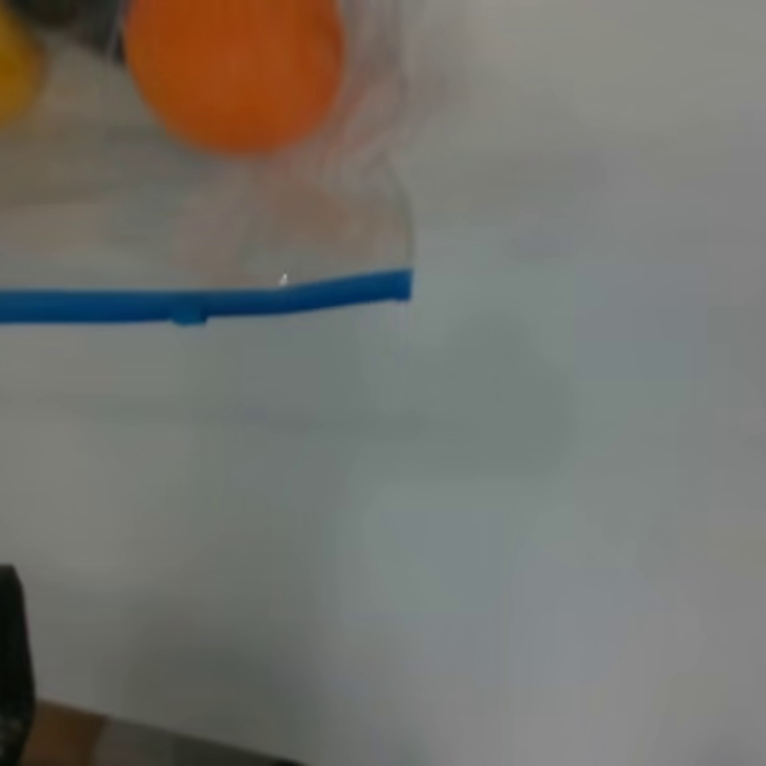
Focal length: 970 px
Would the hand remain short of the orange at pixel <236, 63> following a 4 in forward move along its axis?
[a] Yes [b] No
-> [a]
Do you need to move left to be aligned with the orange at pixel <236, 63>?
[a] No [b] Yes
-> [b]
